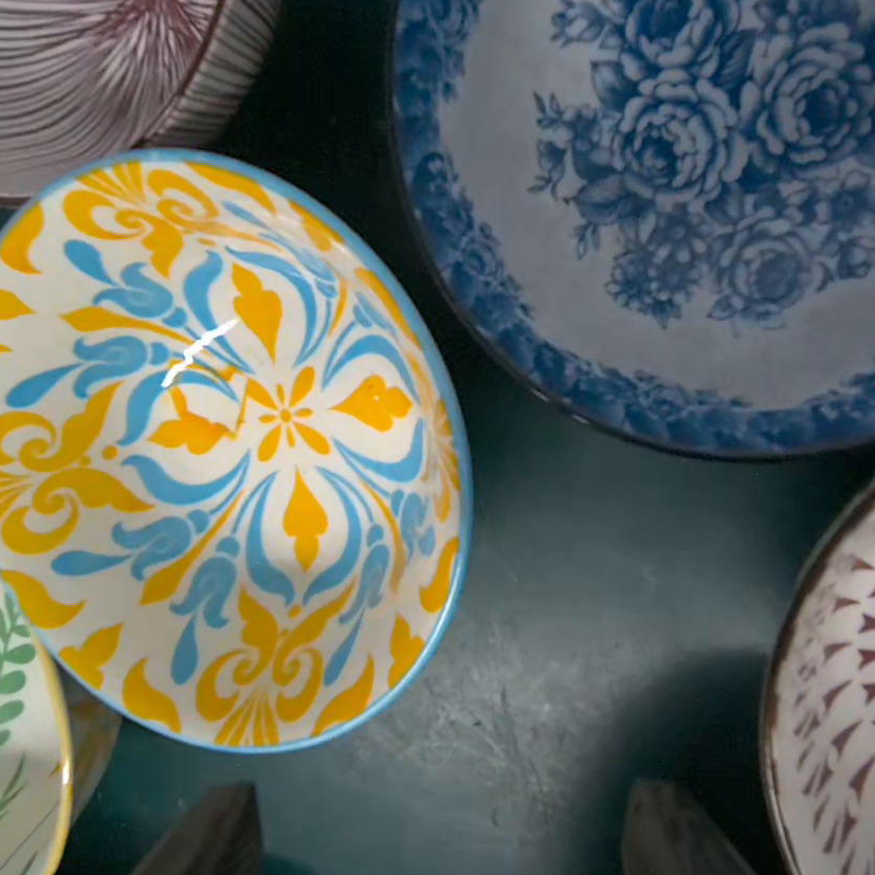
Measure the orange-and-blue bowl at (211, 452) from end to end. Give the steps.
True size ≈ 12.9 cm
Endpoints: (47, 190), (379, 711)
Apparent size = √((379 − 47)² + (711 − 190)²) = 618 px
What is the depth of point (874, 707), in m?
0.141
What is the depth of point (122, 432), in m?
0.195
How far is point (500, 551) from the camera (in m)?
0.192
